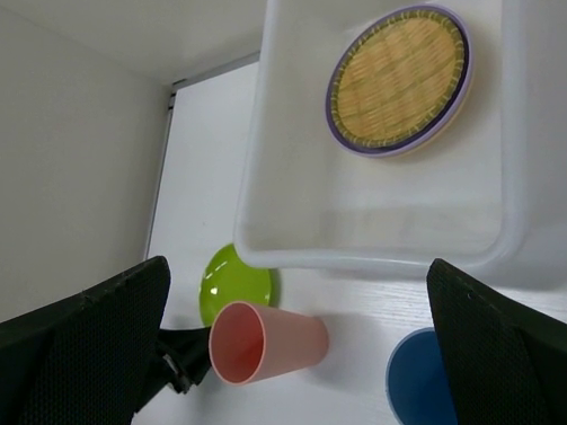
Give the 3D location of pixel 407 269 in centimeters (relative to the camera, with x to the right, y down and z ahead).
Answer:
(10.4, 4.8, 36.3)

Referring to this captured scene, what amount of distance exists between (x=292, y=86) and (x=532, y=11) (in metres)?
0.289

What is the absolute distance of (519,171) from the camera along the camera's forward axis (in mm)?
321

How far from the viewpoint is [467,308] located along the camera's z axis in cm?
10.6

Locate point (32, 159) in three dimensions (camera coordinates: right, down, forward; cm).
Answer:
(-42.8, -9.0, 77.9)

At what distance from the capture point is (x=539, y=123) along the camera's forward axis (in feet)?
1.419

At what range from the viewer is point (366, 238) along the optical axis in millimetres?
539

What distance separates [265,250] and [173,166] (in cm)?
44.4

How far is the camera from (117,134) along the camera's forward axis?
0.894 meters

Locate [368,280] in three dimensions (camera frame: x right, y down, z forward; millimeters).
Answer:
(102, 81, 529)

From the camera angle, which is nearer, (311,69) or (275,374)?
(275,374)

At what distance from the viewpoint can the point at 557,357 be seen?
0.219 ft

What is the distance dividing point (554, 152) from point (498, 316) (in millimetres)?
404

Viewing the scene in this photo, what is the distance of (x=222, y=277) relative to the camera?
69.7 cm

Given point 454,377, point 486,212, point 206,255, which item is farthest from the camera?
point 206,255

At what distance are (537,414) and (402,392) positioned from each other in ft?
1.018

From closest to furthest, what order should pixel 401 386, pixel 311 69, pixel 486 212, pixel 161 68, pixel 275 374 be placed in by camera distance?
pixel 401 386 → pixel 486 212 → pixel 275 374 → pixel 311 69 → pixel 161 68

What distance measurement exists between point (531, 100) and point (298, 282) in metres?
0.356

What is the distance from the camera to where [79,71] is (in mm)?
842

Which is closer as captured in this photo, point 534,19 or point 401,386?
point 401,386

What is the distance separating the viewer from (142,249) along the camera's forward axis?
3.025 ft

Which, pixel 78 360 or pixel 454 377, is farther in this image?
pixel 454 377

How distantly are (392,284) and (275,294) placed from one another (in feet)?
0.599
